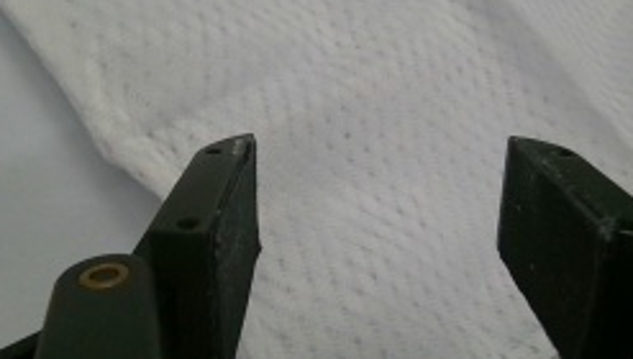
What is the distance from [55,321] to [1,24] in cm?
11.9

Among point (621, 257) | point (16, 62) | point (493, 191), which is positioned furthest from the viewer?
point (493, 191)

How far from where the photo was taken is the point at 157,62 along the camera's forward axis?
0.160m

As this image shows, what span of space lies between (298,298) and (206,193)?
0.228 feet

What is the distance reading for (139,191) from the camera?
146mm

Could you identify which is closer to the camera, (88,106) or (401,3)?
(88,106)

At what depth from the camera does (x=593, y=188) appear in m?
0.082

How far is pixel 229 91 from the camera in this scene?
0.535ft

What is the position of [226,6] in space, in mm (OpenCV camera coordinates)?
(-28, -54, 174)

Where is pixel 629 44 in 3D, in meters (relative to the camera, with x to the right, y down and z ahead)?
(0.129, -0.055, 0.225)

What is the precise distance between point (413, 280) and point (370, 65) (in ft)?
0.231

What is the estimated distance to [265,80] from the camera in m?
0.168

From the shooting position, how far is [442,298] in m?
0.160

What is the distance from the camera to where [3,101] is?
5.64 inches

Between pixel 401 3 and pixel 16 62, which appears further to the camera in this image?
pixel 401 3

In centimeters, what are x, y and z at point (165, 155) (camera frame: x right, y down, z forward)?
(-4.1, -0.7, 15.0)

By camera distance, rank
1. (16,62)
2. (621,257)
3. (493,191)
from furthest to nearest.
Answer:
(493,191) > (16,62) > (621,257)

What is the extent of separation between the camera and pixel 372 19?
0.619 ft

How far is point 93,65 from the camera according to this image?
154 millimetres

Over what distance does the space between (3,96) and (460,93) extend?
0.450 ft

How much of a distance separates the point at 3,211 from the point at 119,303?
0.086 m

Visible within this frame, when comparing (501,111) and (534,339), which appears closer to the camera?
(534,339)

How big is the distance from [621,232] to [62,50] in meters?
0.142
